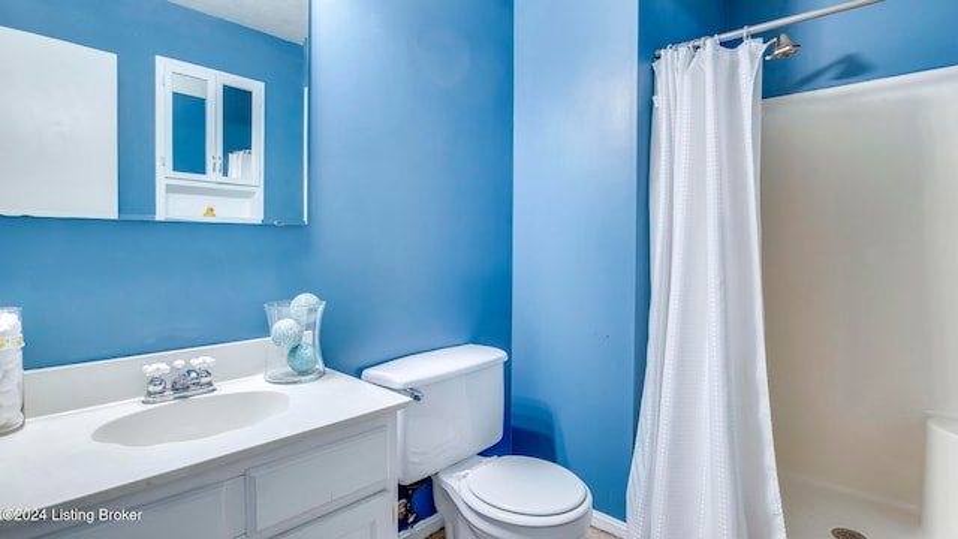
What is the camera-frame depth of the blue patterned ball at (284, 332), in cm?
128.2
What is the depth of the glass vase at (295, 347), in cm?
131.9
